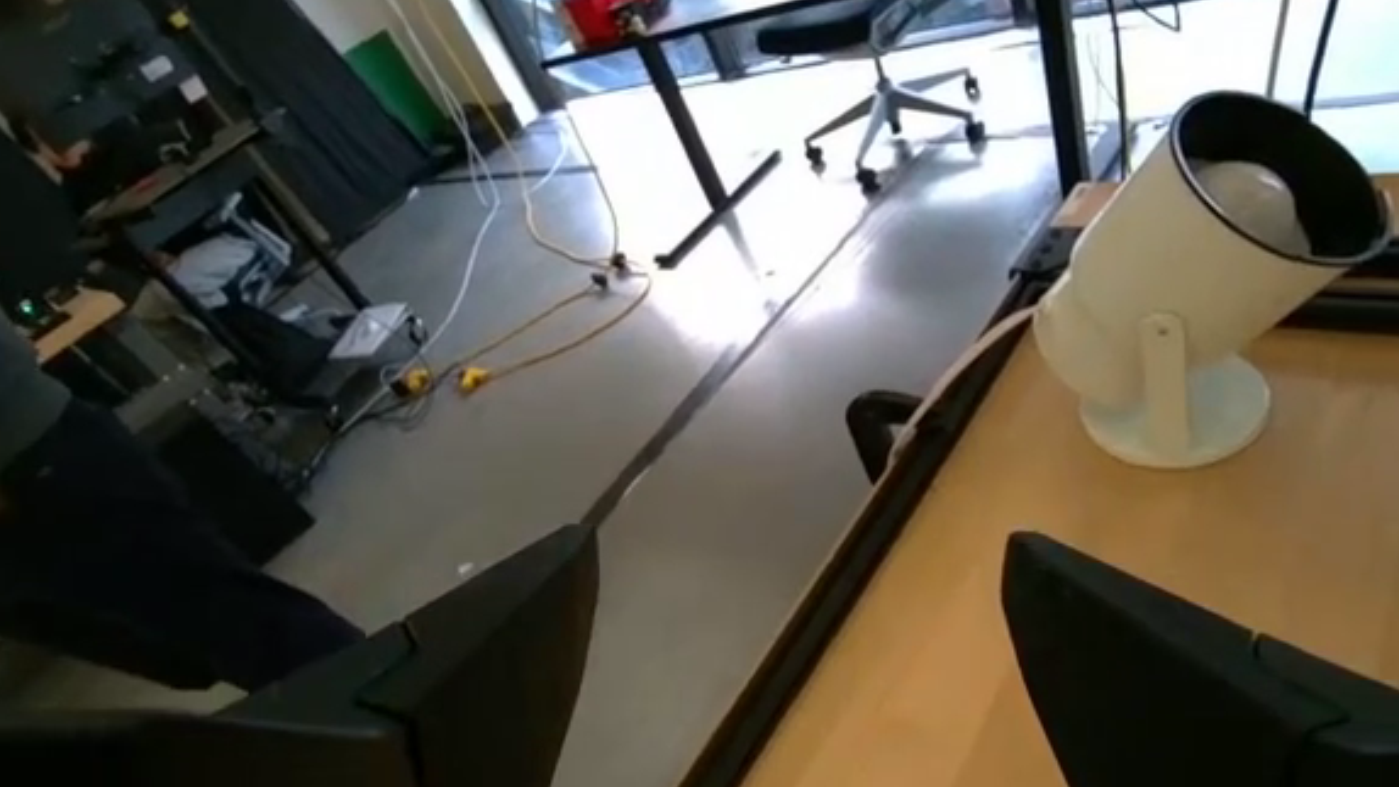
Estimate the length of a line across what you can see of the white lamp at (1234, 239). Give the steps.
Actual span: about 19.9 cm
Endpoints: (1099, 443), (1311, 124)
Span in pixels = sqrt((1311 - 1099)^2 + (443 - 124)^2) = 383 px
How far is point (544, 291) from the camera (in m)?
3.194
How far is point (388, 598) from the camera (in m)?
2.115
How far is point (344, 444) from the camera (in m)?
2.870
